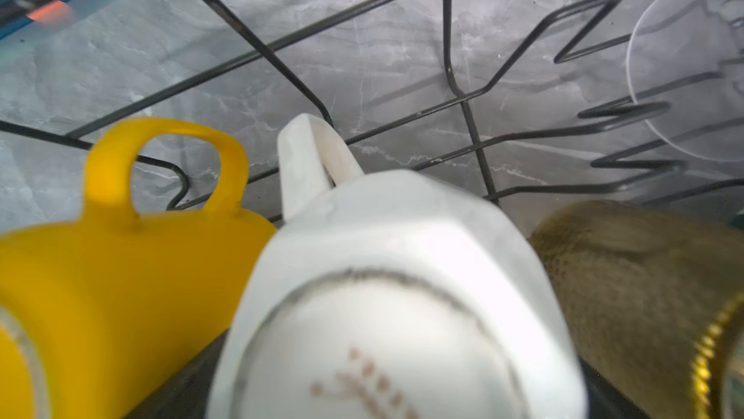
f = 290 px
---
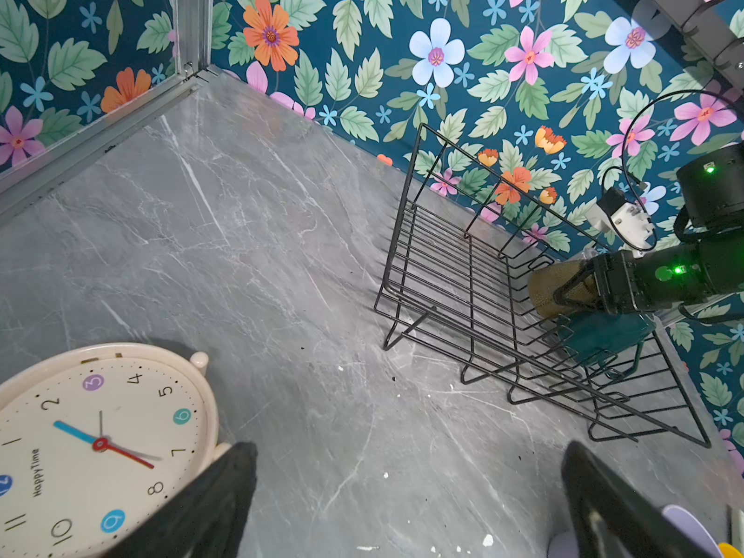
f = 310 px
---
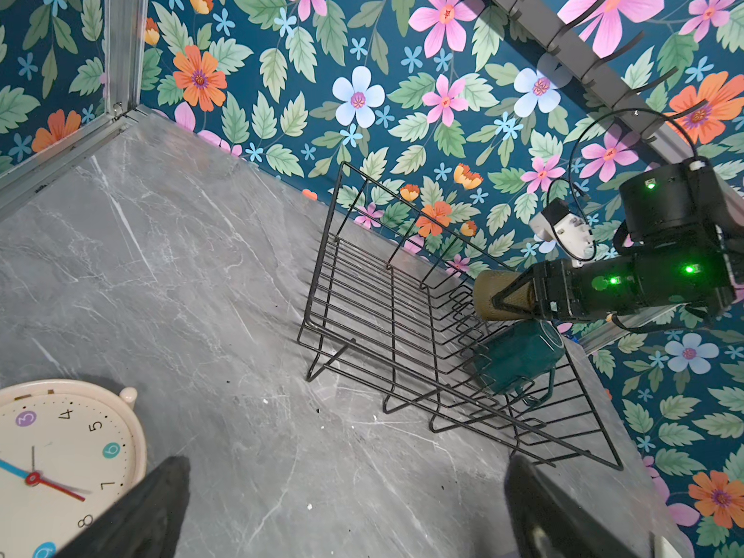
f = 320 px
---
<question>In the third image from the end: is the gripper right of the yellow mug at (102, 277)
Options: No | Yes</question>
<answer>Yes</answer>
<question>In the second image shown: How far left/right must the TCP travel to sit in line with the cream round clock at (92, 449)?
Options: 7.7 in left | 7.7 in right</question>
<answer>7.7 in left</answer>
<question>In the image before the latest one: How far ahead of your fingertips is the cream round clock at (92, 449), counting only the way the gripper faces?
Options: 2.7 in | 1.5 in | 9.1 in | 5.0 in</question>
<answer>2.7 in</answer>
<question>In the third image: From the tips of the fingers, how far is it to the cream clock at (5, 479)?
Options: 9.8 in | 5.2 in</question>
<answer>9.8 in</answer>
